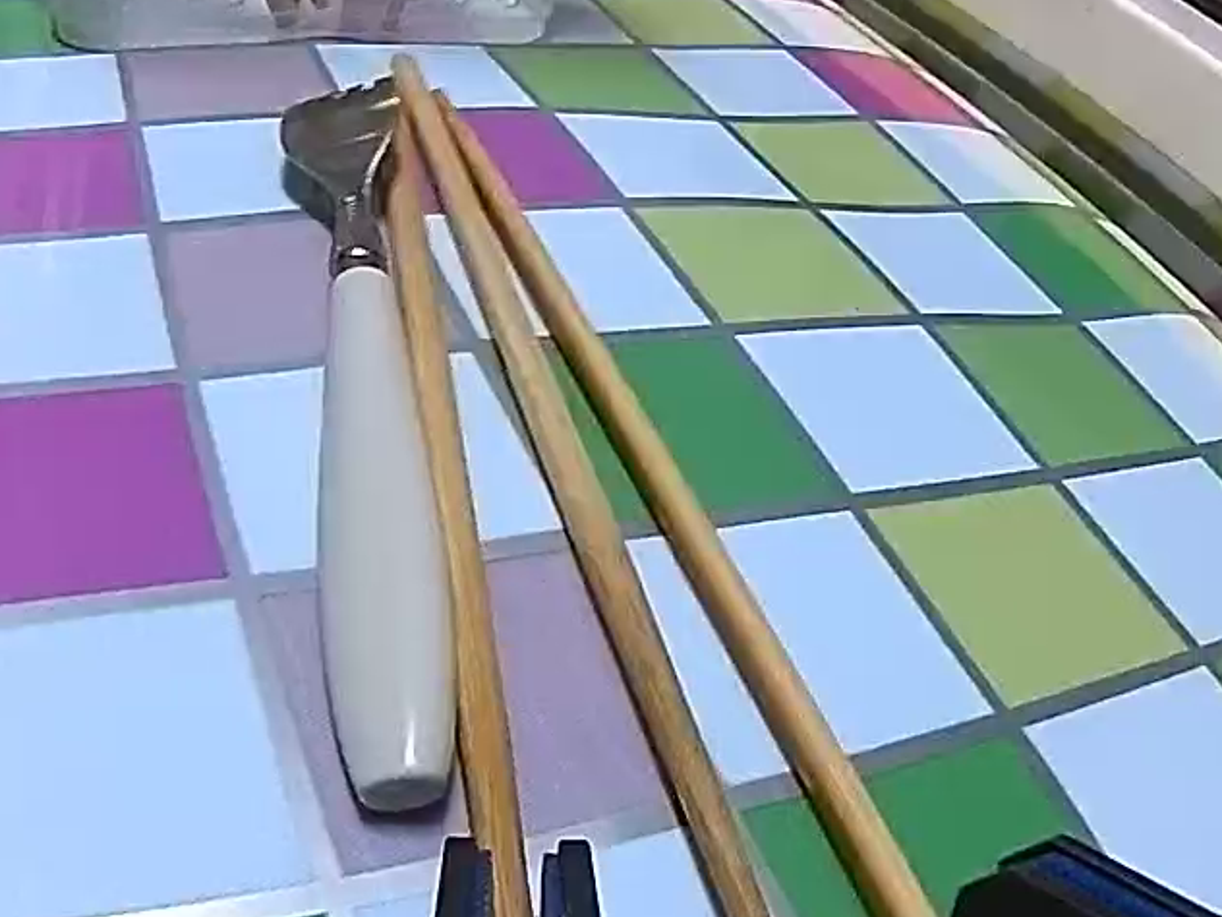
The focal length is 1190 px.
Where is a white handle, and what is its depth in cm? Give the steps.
Pixel: (374, 492)
Edges: (319, 543), (438, 532)
Size in pixels = √((438 − 319)² + (543 − 532)²) = 120 px
True size ≈ 1.6 cm
Distance = focal length × true size ÷ size in pixels = 1190 × 1.6 ÷ 120 = 15.9 cm
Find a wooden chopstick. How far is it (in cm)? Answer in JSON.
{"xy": [878, 867], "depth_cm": 14.0}
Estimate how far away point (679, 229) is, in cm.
24.7
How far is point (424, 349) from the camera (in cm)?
19.0
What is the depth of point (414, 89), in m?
0.258
